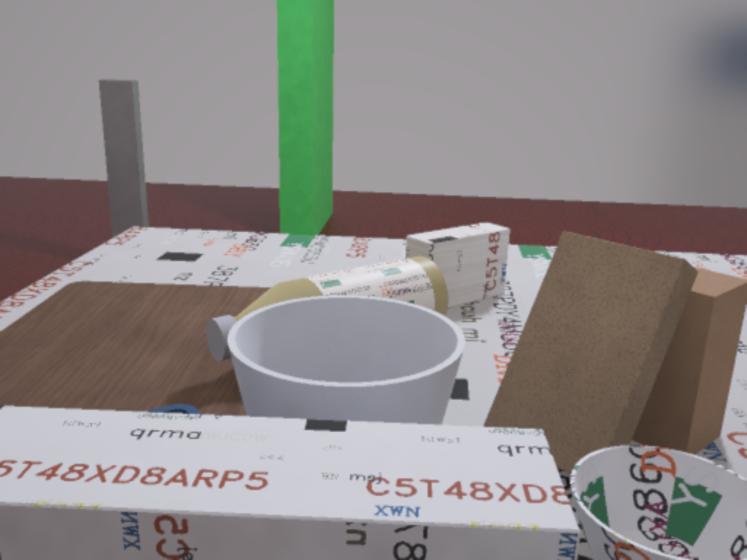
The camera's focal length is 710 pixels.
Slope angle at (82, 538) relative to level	90 deg
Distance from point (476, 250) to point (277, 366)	269 millimeters
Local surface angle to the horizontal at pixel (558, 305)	61 deg
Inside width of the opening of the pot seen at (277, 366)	128 millimeters
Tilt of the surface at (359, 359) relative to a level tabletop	78 deg
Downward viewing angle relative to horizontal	18 deg
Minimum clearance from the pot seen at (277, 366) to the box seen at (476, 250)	158 millimeters
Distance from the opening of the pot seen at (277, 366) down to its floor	64 millimeters
